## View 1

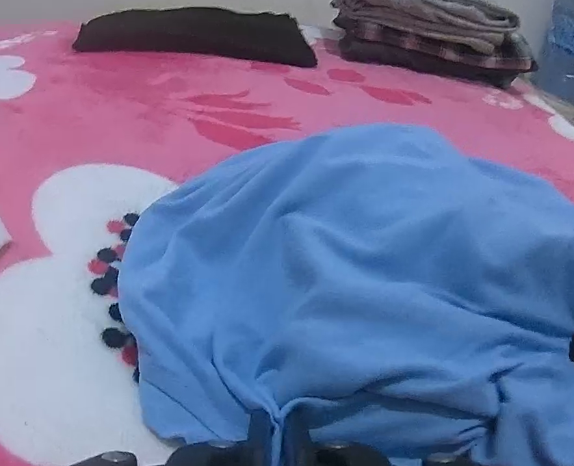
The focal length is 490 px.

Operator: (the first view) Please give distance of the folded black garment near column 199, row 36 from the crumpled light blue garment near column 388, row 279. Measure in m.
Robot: 0.478 metres
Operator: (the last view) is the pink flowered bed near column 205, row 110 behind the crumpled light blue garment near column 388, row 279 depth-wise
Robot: yes
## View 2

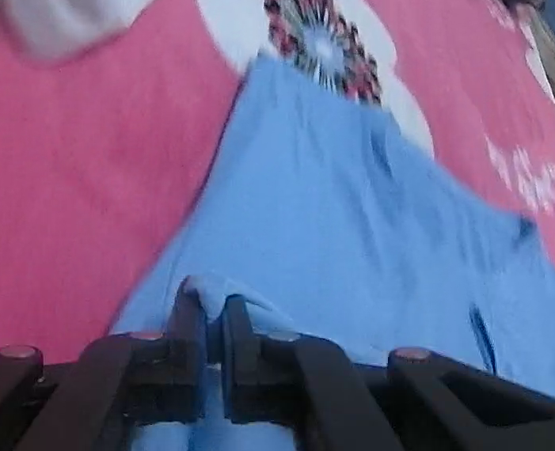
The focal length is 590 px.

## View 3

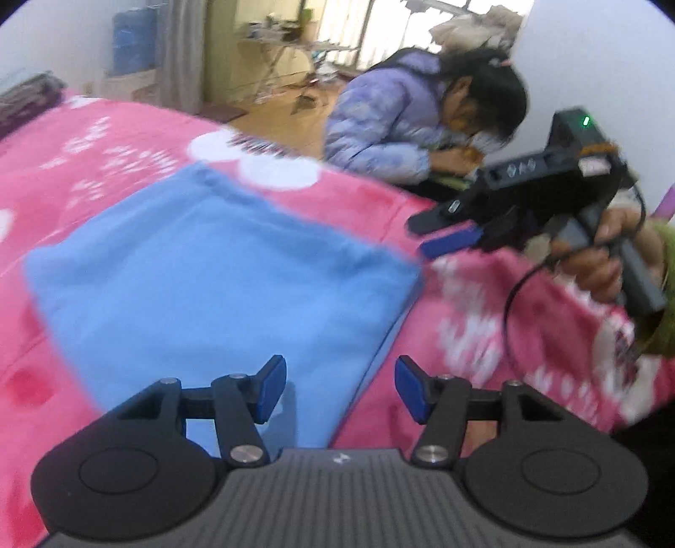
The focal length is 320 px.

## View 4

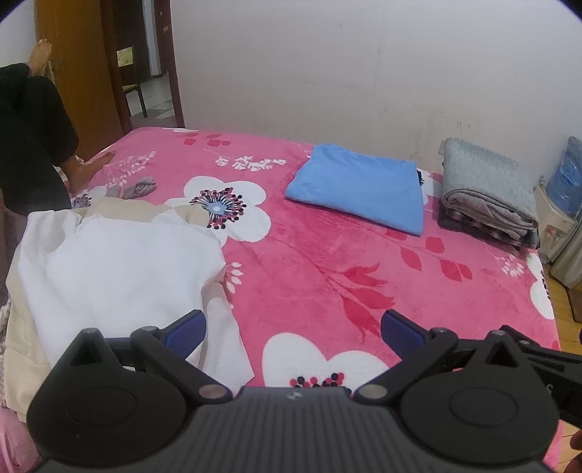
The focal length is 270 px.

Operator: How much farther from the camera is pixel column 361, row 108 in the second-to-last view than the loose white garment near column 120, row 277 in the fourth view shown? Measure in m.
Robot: 0.416 metres
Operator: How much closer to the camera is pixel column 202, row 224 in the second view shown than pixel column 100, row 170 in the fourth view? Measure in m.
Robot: 0.289 metres
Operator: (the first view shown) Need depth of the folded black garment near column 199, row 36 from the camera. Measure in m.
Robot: 0.552 metres
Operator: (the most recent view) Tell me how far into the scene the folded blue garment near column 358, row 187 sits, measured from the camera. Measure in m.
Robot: 0.542 metres
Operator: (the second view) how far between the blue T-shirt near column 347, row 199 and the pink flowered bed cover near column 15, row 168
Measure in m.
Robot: 0.203 metres
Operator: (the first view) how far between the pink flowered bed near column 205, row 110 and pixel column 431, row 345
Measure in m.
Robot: 0.300 metres
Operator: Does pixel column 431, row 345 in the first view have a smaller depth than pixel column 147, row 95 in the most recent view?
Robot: yes
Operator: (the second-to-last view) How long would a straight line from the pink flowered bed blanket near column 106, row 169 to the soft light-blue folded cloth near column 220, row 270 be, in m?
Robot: 0.258 metres
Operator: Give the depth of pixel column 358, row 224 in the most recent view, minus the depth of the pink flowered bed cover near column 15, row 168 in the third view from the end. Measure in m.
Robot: 0.251 metres
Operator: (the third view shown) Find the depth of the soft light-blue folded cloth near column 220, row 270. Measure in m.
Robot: 0.234 metres
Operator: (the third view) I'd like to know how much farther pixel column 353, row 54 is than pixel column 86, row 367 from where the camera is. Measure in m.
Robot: 2.262 metres
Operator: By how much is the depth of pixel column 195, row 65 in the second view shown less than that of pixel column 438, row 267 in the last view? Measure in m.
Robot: 0.076 metres
